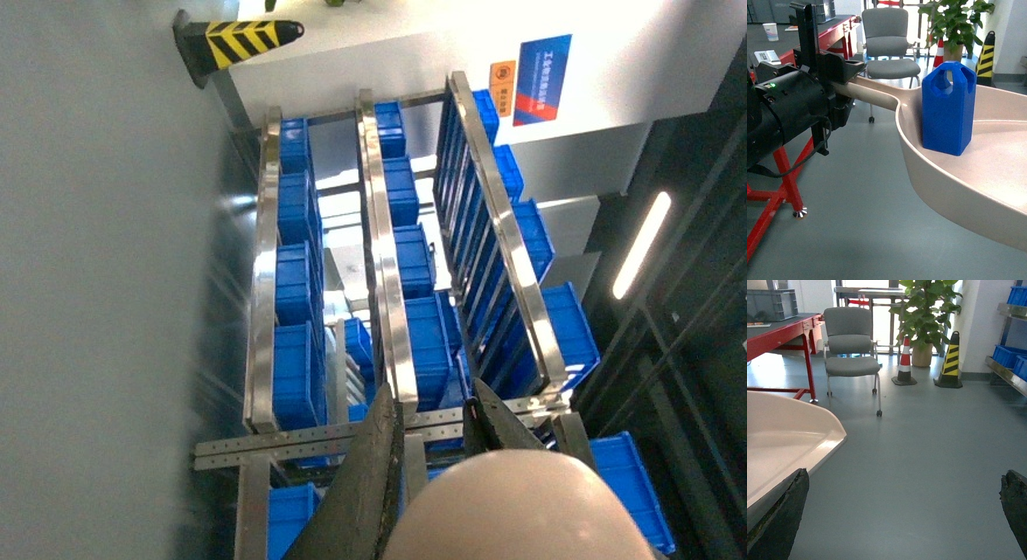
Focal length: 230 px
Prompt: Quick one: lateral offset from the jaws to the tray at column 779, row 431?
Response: Left: 139 mm

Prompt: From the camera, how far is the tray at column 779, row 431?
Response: About 289 mm

